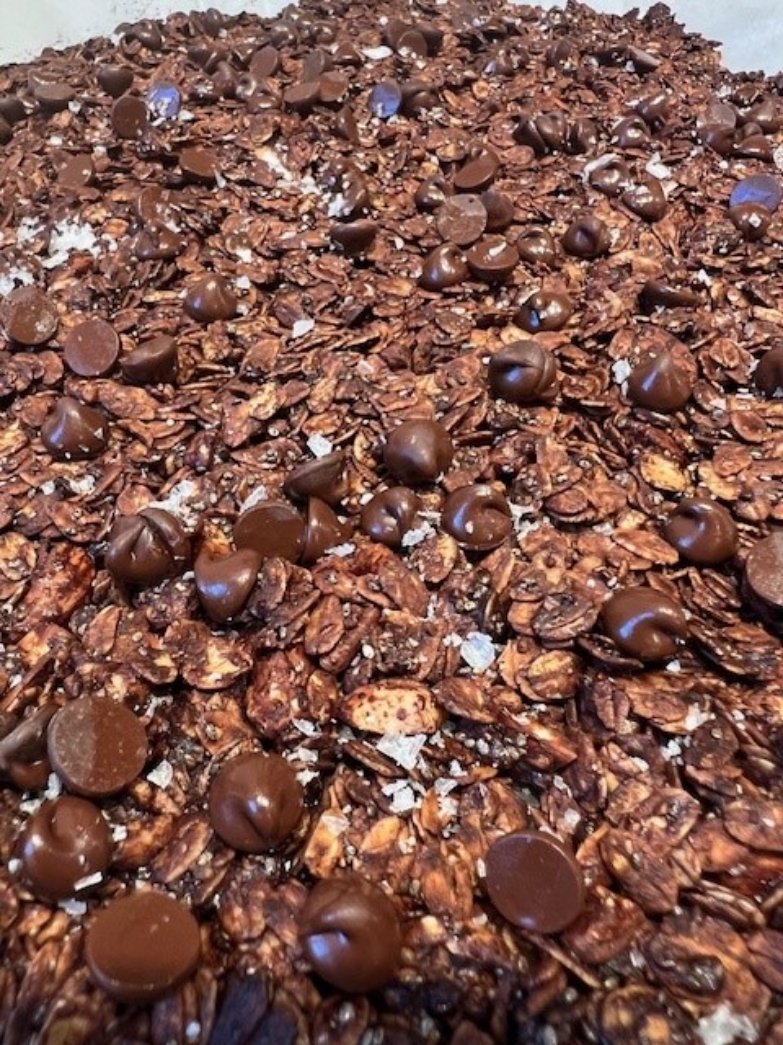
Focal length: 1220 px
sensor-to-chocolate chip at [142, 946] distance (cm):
11.5
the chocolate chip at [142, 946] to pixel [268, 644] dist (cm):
3.8
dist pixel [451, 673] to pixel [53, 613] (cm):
4.9
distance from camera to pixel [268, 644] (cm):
14.1
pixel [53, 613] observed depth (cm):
14.9
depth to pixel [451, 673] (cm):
14.0
